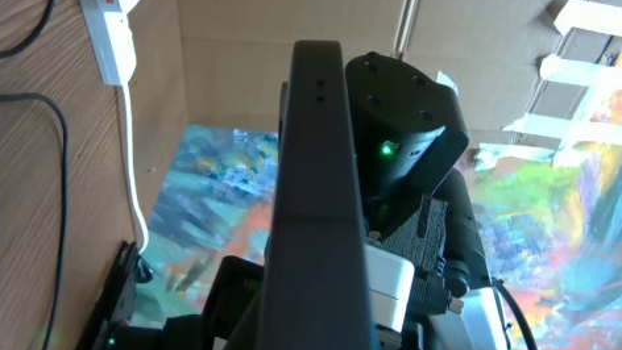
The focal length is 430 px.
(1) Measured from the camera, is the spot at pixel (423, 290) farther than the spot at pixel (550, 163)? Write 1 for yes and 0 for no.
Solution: 0
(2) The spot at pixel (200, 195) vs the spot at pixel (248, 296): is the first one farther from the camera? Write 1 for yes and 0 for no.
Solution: 1
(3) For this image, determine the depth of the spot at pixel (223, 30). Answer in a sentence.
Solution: From the lens, the spot at pixel (223, 30) is about 82.1 centimetres away.
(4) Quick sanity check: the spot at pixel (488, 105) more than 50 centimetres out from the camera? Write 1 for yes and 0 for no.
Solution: 1
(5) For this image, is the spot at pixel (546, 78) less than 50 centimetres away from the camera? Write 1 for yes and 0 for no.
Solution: 0
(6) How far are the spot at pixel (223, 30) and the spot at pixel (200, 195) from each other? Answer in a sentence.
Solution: Going straight from the spot at pixel (223, 30) to the spot at pixel (200, 195) covers 48.5 centimetres.
